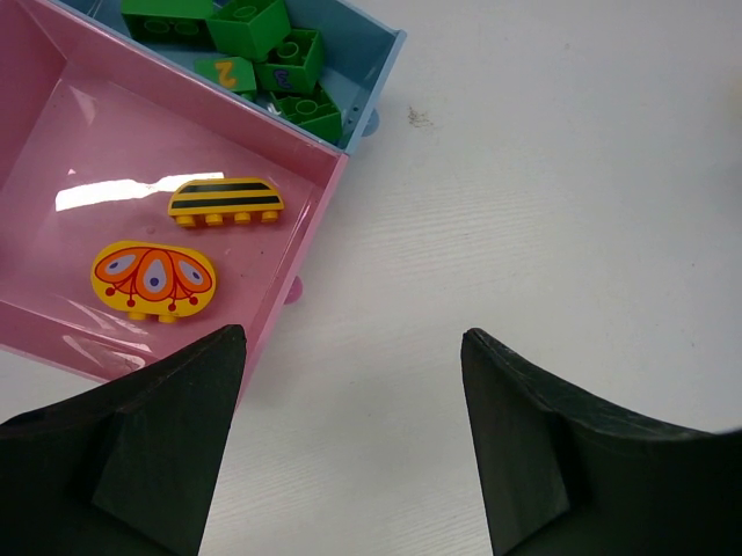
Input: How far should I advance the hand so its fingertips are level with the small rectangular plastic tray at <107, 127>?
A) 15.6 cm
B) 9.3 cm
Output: A
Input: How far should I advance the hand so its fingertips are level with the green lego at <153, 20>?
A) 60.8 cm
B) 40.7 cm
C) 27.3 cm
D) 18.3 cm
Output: D
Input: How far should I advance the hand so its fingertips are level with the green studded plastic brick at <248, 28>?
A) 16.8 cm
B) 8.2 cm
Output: A
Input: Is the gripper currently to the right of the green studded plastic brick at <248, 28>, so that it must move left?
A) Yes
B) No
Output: A
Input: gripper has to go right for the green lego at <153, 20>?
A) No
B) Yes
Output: A
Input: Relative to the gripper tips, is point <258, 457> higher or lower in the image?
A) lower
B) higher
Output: A
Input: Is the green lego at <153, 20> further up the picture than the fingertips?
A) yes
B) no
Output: A
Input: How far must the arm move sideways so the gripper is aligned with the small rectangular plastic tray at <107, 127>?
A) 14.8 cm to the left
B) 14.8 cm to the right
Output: A
